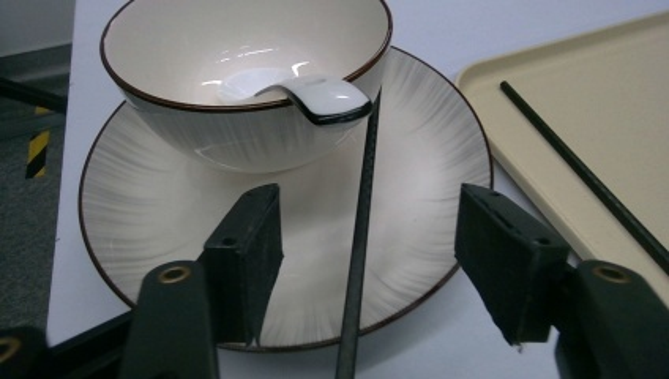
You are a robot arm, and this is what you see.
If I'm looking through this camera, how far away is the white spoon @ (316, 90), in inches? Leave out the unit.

3.6

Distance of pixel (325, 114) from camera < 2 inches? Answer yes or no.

No

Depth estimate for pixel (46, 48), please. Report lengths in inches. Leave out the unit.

43.1

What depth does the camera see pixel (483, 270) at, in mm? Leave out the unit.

84

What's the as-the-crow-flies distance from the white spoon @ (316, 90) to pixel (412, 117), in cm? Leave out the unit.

11.1

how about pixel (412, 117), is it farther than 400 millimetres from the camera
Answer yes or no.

No

